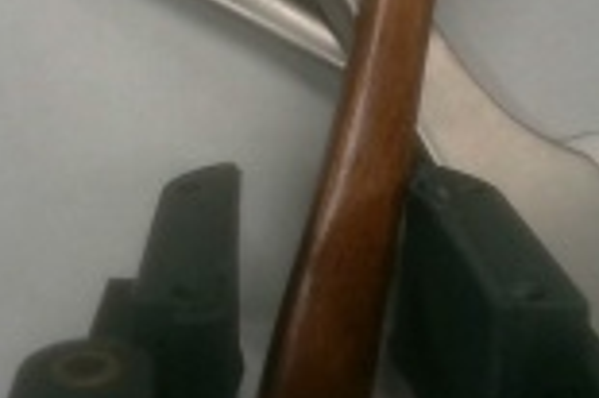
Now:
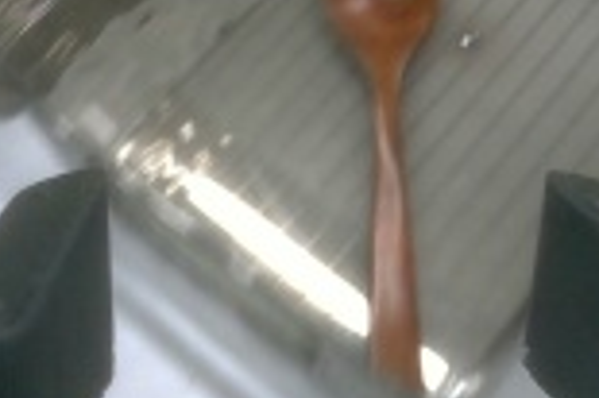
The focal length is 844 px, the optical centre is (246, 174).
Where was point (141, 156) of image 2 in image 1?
out of view
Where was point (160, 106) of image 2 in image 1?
out of view
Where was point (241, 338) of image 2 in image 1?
out of view
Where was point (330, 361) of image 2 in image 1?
out of view
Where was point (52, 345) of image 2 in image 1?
on the gripper
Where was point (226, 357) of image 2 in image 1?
out of view
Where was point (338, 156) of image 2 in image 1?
out of view
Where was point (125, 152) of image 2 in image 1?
out of view
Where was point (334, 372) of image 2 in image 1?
out of view
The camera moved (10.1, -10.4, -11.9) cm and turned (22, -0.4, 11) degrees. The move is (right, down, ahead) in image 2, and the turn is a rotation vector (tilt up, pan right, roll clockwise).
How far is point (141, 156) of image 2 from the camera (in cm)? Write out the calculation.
In image 1: out of view, so can't triangulate
Depth ~ 29.7 cm
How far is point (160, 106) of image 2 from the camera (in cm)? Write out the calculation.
In image 1: out of view, so can't triangulate
Depth ~ 30.5 cm
